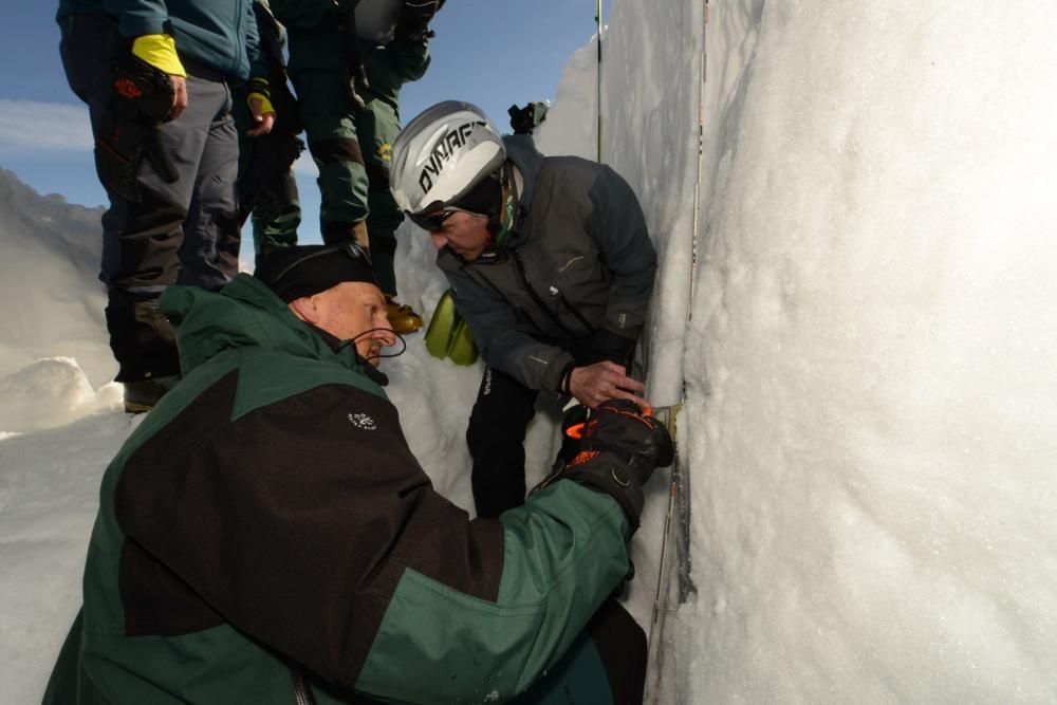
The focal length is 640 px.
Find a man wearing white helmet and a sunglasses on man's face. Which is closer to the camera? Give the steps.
Man wearing white helmet: at (527, 275), depth ≈ 169.2 cm
Sunglasses on man's face: at (438, 218), depth ≈ 152.3 cm
Comparison: 152.3 < 169.2
Closer: sunglasses on man's face
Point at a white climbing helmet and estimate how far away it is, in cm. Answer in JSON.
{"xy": [443, 156], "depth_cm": 147.4}
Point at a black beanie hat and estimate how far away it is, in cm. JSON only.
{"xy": [313, 268], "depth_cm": 118.8}
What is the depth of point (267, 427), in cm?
78.3
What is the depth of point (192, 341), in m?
0.95
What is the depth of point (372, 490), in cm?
77.8
